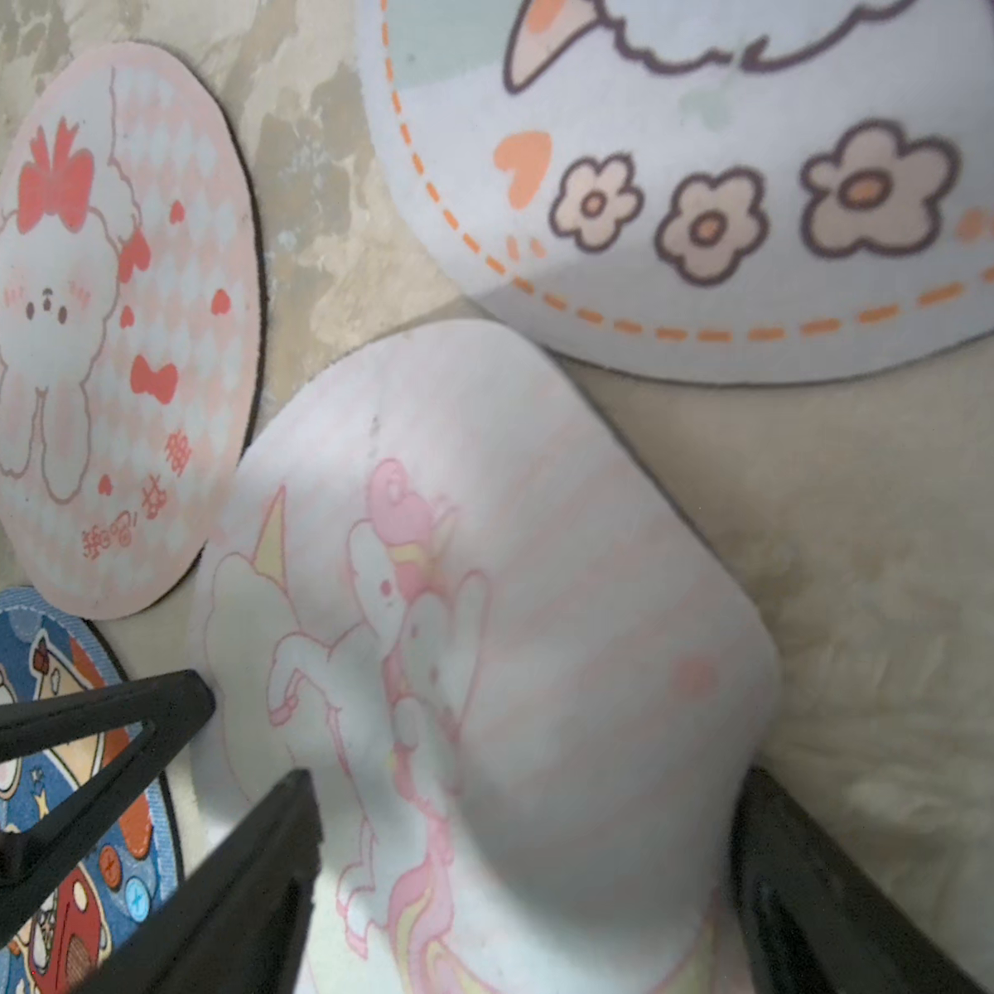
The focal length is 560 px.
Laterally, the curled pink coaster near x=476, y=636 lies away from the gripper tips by 10 mm left.
